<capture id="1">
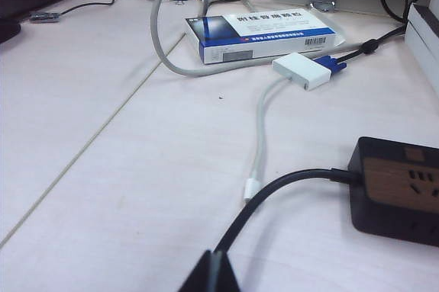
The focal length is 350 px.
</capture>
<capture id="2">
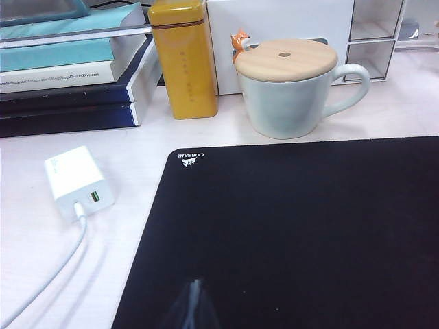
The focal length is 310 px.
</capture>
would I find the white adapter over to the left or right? Left.
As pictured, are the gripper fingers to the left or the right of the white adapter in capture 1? Left.
